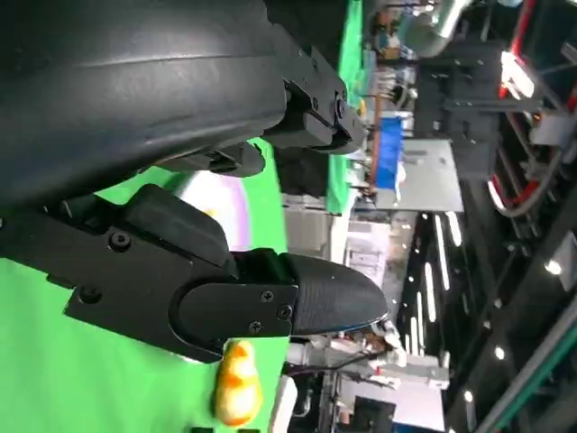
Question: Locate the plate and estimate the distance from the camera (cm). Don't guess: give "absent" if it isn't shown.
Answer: (216, 203), 39 cm

